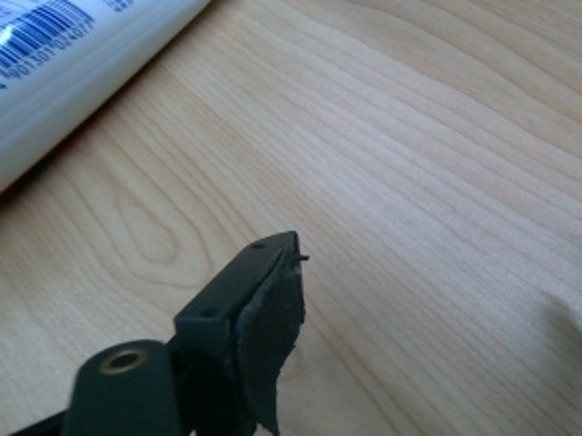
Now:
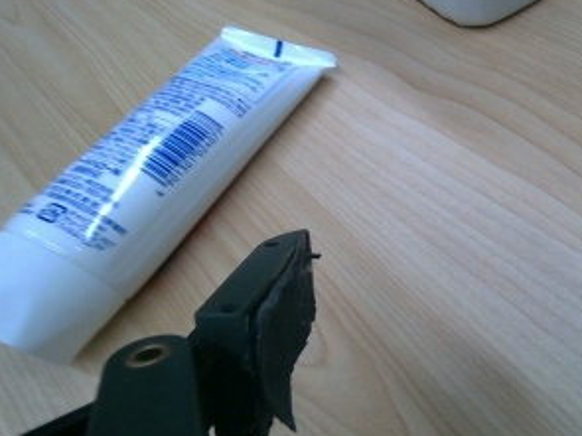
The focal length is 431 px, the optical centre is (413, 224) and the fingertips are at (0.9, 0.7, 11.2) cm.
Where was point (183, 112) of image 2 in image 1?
out of view
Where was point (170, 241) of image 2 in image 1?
[25, 149]
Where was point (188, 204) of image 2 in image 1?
[47, 105]
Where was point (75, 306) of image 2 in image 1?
out of view
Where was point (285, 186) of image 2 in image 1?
[179, 98]
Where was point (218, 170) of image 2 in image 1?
[91, 70]
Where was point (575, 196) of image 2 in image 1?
[507, 103]
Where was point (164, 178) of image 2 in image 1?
[7, 68]
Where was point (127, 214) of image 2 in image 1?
out of view
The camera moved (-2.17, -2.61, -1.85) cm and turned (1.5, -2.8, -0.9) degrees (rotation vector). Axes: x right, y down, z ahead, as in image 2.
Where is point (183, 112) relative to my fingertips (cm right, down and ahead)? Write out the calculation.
Same point in image 1: out of view, so can't triangulate
Estimated depth ~ 15.5 cm
Right of the camera = (x - centre x) * depth / focal length = (183 - 413) * 15.5 / 431 = -8.3 cm
Down from the camera = (y - centre y) * depth / focal length = (112 - 224) * 15.5 / 431 = -4.0 cm
Offset = (right, down, depth) - fingertips = (-8.3, -4.0, 15.5) - (0.9, 0.7, 11.2) = (-9.2, -4.7, 4.3) cm
If I closed now, would that point be between the fingertips? no
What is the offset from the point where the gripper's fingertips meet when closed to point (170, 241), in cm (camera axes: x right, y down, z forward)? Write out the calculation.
Same point in image 1: (25, 149)
Lens distortion: small
With the camera's turn undone = (25, 149) rotated by (-1.5, 2.8, 0.9) degrees = (64, 158)
Parallax in x = 64 - 170 = -106 px
Pixels from centre = 64 - 413 = -349 px
Depth = (focal length * move right - pixels from centre * move ahead) / parallax = (431 * (-2.17) - (-349) * (-1.85)) / (-106) = (-935.27 - 645.65) / (-106) = -1580.92 / (-106) = 14.9 cm
Right of the camera = (x - centre x) * depth / focal length = (170 - 413) * 14.9 / 431 = -8.4 cm
Down from the camera = (y - centre y) * depth / focal length = (241 - 224) * 14.9 / 431 = 0.6 cm
Offset = (right, down, depth) - fingertips = (-8.4, 0.6, 14.9) - (0.9, 0.7, 11.2) = (-9.3, -0.1, 3.7) cm
If I closed now, would that point be between the fingertips? no
